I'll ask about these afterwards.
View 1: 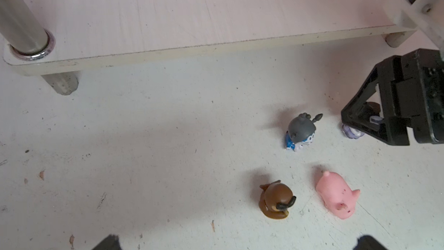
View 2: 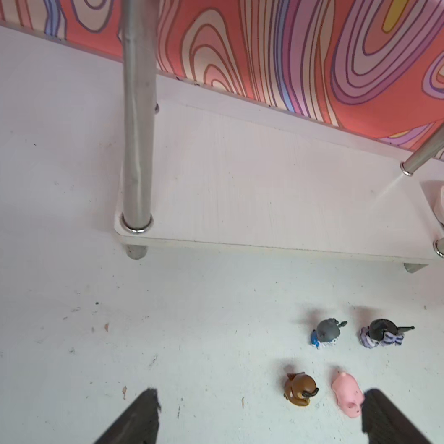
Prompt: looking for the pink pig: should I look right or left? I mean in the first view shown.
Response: right

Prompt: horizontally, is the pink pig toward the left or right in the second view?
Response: right

